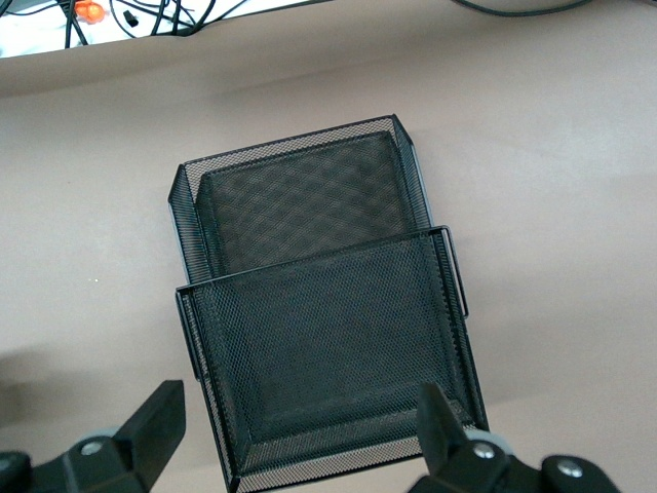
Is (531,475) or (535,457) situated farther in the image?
(535,457)

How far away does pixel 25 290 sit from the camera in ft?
1.68

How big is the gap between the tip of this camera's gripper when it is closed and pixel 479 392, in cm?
26.1

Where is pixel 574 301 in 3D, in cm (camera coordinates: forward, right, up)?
(50.7, 31.3, -6.9)

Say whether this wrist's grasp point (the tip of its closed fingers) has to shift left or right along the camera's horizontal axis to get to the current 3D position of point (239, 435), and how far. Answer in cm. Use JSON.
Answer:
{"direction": "left", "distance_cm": 8.5}

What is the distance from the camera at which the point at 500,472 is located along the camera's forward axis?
97 mm

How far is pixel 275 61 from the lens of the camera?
50.8 centimetres

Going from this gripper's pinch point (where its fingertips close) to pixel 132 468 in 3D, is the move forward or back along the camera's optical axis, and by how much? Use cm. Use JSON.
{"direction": "back", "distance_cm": 5.4}

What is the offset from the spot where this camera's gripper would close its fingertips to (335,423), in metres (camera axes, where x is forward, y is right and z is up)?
(0.298, 0.016, -0.145)

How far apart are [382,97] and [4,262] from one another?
0.53m

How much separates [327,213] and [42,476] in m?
0.43

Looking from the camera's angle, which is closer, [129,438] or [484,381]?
[129,438]

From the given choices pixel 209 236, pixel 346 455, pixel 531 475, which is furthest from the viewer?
pixel 209 236

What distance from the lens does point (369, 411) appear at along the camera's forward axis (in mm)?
476

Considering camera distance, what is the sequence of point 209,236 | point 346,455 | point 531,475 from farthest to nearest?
point 209,236, point 346,455, point 531,475

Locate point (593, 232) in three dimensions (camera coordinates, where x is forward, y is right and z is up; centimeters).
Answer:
(50.7, 33.8, 2.0)

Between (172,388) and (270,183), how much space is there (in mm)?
392

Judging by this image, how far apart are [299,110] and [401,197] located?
0.17 meters

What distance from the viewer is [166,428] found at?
0.13 m

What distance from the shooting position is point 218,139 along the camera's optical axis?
0.51 metres

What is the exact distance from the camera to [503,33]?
19.93 inches

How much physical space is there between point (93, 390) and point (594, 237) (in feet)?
2.23

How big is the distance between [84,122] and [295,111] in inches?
10.78

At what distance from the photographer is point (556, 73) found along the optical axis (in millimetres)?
506

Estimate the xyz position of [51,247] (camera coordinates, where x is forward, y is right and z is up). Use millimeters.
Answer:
(511, -363, 1)

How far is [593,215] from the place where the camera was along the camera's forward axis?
50.7 centimetres

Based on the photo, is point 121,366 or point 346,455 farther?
point 121,366
